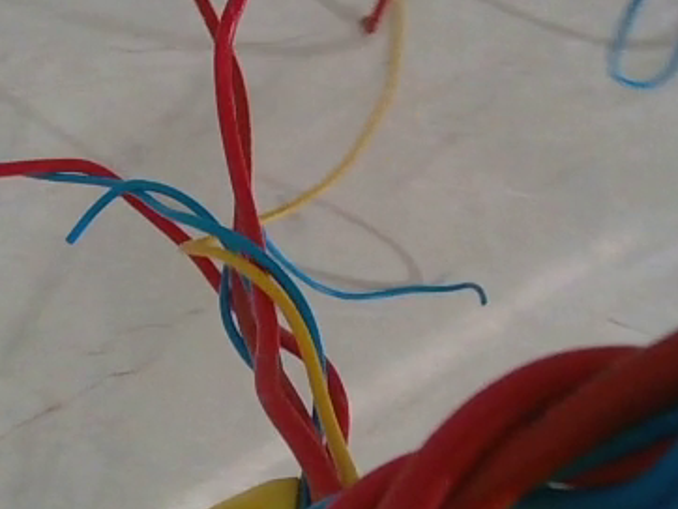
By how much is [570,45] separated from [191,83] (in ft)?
0.380

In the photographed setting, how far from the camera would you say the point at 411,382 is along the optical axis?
0.233 m

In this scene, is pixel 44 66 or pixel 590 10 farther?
pixel 590 10

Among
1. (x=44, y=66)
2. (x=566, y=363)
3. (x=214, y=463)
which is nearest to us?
(x=566, y=363)

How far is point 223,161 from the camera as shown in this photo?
0.694ft

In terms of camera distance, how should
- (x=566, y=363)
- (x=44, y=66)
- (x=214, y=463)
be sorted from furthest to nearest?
1. (x=214, y=463)
2. (x=44, y=66)
3. (x=566, y=363)

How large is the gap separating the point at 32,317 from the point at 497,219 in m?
0.142

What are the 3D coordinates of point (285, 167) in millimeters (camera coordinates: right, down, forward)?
(-16, -25, 215)

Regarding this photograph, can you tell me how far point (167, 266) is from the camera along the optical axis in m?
0.212

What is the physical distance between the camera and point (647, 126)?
237 mm

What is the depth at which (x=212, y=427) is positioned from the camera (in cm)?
22.2

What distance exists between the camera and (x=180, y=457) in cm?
22.1

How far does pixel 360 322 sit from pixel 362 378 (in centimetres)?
1.8

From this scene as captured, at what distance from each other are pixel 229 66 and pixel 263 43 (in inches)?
0.47

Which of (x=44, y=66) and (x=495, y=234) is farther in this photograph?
(x=495, y=234)

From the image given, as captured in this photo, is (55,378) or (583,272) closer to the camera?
(55,378)

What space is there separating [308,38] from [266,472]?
0.131 metres

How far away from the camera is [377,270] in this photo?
22.5 cm

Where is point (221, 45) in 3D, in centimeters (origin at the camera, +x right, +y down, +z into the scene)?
(-3.3, -5.9, 20.6)

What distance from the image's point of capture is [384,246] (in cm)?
22.5

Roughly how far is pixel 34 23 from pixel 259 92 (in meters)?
0.064

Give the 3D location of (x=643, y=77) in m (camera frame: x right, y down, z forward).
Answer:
(0.096, -0.056, 0.234)

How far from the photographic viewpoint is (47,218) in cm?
20.3
